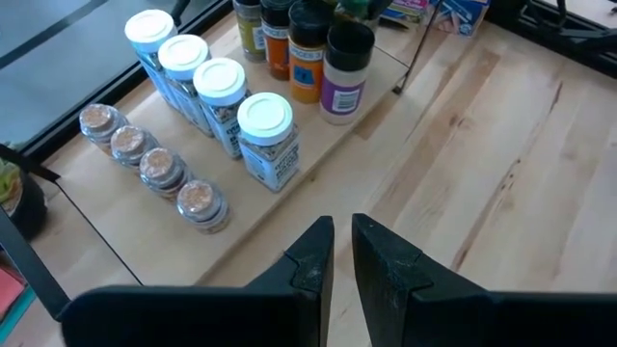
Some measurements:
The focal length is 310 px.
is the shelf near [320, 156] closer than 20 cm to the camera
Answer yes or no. no
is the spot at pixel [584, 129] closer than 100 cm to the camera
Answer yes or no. yes
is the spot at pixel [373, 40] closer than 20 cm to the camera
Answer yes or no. no
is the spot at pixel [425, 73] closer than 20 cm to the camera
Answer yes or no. no
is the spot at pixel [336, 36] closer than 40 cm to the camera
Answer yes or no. yes
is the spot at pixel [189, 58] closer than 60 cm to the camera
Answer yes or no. yes
